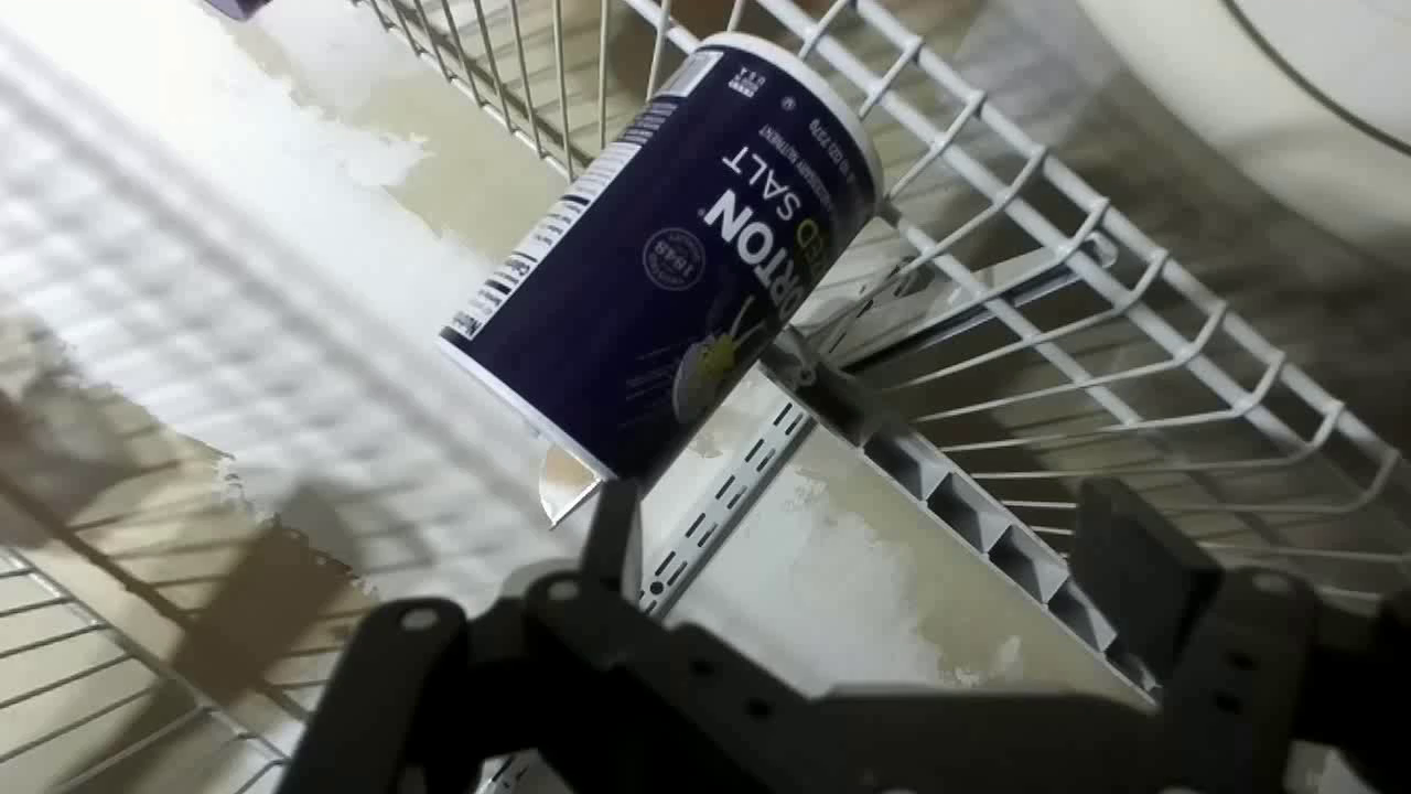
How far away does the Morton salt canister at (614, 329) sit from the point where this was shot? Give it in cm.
23.0 centimeters
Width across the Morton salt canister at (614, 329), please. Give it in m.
0.078 meters
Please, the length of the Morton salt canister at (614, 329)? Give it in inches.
5.4 inches
